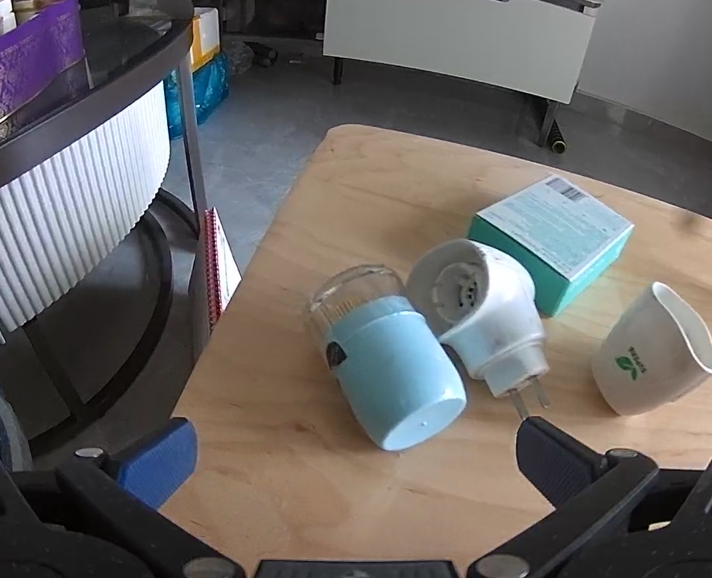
- Estimate, in the real 3D scene, the distance from the surface at (457,545) to the surface at (258,16). (Unit: millimetres)
- about 1399 mm
- Point to the teal box.
- (553,241)
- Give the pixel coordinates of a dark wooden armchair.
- not in view
- Less than 100 mm from the camera: is that where the light blue cylinder is?
- no
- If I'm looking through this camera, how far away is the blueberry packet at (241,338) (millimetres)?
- can't see any blueberry packet
- Give a pixel on the wooden table, and its distance along the optical axis in millimetres.
- (294,474), 191 mm
